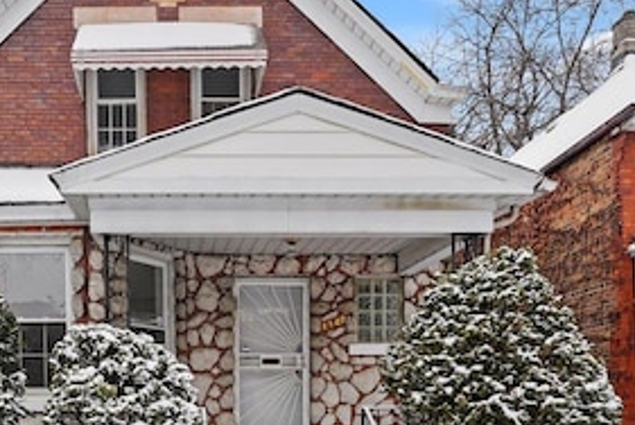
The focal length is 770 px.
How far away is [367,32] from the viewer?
1090cm

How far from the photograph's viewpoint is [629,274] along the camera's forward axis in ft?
35.3

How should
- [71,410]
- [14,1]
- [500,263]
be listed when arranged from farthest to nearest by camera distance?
[14,1] > [500,263] > [71,410]

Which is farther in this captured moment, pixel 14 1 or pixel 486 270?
pixel 14 1

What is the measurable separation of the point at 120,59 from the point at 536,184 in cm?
506

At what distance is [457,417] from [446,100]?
595 cm

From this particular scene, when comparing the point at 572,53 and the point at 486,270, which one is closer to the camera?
the point at 486,270

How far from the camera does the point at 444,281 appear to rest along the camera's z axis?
261 inches

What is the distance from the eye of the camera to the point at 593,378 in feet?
20.4

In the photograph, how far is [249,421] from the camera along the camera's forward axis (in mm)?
9548

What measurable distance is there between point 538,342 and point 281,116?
3114 mm

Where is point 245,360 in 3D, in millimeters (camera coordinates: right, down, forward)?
(-915, 1865, 9593)

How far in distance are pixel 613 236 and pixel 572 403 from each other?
17.9ft

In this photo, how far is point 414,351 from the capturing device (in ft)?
20.8

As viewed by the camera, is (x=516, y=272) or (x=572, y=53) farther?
(x=572, y=53)

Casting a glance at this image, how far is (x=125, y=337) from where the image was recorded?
607cm

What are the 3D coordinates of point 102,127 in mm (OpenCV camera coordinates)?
(-2910, -1155, 10282)

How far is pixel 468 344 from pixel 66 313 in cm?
446

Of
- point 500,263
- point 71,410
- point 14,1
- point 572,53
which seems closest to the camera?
point 71,410

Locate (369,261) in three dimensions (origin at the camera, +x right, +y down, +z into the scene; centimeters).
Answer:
(63, 63, 1005)

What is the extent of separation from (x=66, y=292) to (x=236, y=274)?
226 cm

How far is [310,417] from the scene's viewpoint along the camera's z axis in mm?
9650

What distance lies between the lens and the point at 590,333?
11469mm
